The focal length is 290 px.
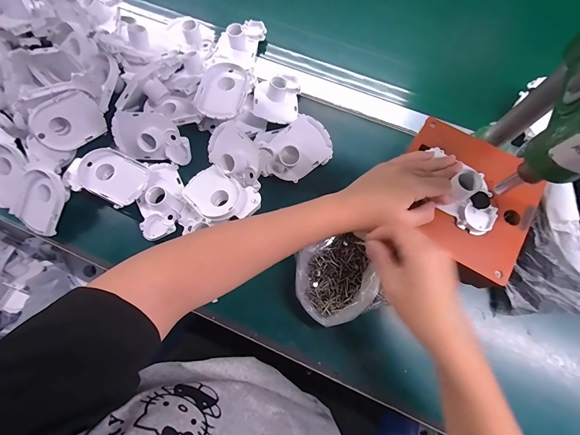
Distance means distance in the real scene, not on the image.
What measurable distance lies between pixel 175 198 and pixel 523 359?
0.47 meters

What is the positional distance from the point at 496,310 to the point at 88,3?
2.390 feet

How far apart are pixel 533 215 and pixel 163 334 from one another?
0.41m

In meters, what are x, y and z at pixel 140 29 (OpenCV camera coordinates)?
(-0.218, -0.275, 0.431)

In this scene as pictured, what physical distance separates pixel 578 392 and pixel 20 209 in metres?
0.72

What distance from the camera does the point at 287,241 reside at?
30.2 cm

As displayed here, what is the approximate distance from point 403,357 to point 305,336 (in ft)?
0.38

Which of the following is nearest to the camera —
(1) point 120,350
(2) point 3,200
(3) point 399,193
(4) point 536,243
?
(1) point 120,350

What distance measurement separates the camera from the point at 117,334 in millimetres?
220

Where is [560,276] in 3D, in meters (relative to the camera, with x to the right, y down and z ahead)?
(0.306, 0.067, 0.333)

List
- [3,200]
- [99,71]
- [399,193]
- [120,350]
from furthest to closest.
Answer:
1. [99,71]
2. [3,200]
3. [399,193]
4. [120,350]

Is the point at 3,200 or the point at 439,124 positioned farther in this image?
the point at 3,200

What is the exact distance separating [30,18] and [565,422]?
2.778ft

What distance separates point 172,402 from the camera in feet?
0.80

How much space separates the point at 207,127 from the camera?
0.43 m

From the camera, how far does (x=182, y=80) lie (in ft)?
1.45

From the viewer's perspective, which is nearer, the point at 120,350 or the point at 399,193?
the point at 120,350

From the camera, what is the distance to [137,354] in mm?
231

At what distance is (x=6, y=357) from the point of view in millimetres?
184

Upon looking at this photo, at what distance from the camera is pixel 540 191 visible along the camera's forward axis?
0.33 m

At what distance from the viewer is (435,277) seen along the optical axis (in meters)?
0.25

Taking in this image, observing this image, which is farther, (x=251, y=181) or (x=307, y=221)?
(x=251, y=181)

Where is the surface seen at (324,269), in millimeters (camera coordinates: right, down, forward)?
(42, 62, 351)
